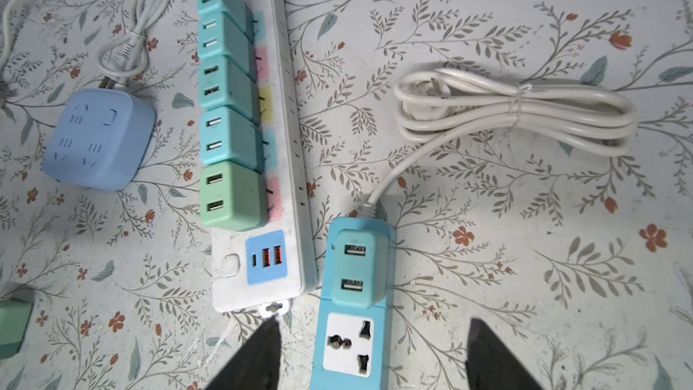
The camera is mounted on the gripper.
Input: Side of the blue power strip at [355, 384] with respect to the end effector: left or right?
Output: Left.
Input: The white power strip at [287, 93] vs. the teal plug — which is nearer the gripper?
Output: The teal plug.
Input: Compute the up-down displacement of the blue power strip at [355, 384] from the gripper's pointing axis in the gripper's own frame. (Unit: m)
Output: 0.121m down.
Input: would 0.03m of forward travel leave the gripper short of the blue power strip at [355, 384]
Reply YES or NO.
Output: YES.
